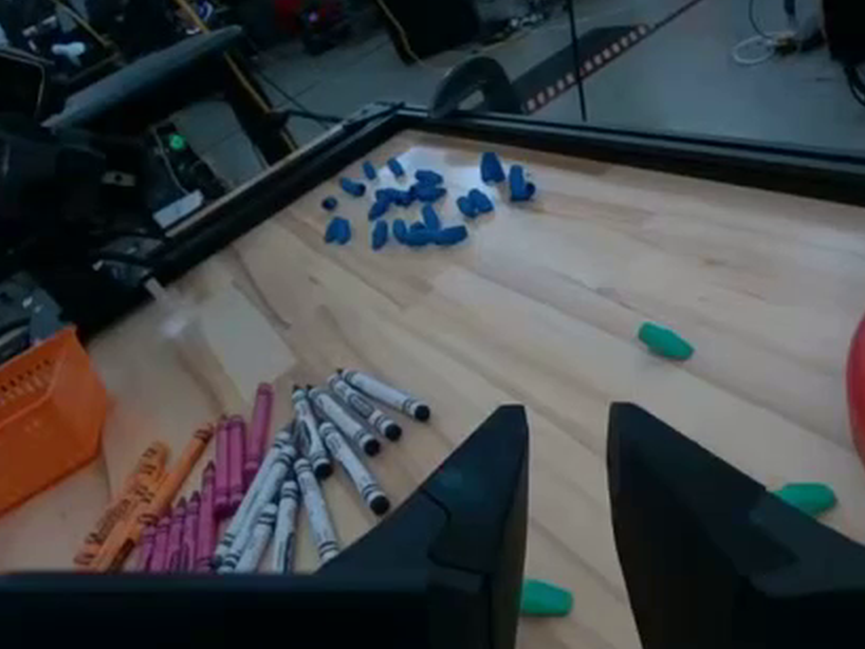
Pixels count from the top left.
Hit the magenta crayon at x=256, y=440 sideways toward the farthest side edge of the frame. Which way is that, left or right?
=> right
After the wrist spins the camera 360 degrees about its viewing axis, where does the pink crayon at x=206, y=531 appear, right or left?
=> left
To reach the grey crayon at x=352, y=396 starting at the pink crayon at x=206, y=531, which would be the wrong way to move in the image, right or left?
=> left
